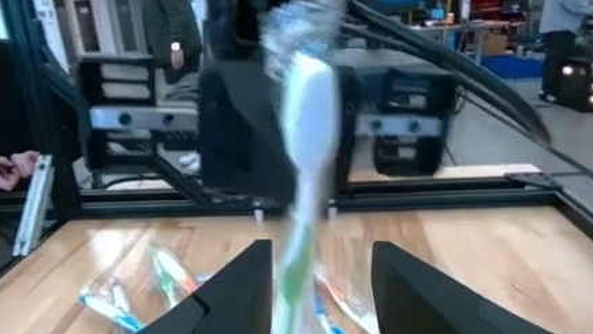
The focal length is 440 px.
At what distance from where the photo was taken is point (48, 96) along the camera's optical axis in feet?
2.035

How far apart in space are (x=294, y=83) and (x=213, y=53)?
0.410ft

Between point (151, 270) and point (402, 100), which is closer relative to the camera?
point (402, 100)

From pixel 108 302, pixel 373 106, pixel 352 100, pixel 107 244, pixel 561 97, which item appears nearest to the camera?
pixel 352 100

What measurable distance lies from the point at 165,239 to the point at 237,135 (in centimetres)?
44.8

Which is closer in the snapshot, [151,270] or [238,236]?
[151,270]

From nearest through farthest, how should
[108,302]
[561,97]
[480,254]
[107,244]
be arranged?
[108,302] < [480,254] < [107,244] < [561,97]

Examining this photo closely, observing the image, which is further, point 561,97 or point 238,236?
point 561,97

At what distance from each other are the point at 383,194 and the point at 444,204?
3.45 inches

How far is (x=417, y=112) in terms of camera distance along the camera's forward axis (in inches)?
9.11

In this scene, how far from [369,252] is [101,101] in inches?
16.02

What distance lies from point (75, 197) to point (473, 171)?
0.643 meters

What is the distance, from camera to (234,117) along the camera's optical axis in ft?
0.639

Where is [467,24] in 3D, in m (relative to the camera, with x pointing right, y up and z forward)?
(2.055, 1.710, 5.447)

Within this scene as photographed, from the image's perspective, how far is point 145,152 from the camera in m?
0.219

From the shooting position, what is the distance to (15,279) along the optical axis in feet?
1.706

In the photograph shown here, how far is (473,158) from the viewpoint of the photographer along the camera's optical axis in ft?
10.720

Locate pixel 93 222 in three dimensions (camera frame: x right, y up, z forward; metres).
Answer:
(-0.312, -0.085, 0.668)

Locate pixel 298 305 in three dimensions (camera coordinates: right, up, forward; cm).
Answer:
(0.1, -5.2, 16.4)

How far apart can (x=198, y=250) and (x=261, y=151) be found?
0.432 m

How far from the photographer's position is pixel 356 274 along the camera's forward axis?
0.499 m

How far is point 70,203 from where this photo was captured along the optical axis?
2.220 feet

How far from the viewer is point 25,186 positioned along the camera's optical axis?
756mm
